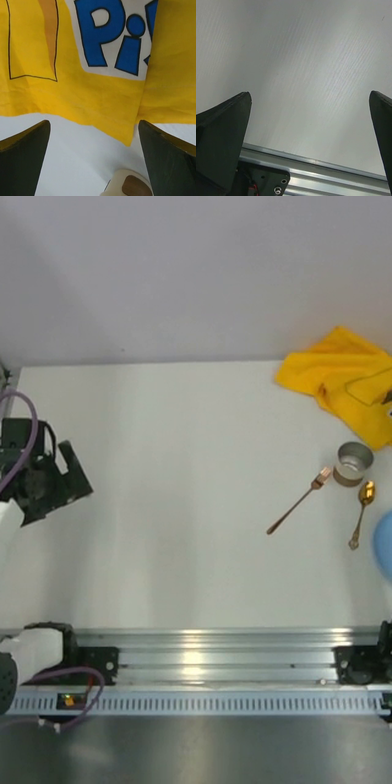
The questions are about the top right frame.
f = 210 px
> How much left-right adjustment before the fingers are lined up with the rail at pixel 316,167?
I'd say 0.6 in right.
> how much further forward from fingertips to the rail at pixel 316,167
Roughly 1.1 in ahead of the tips.
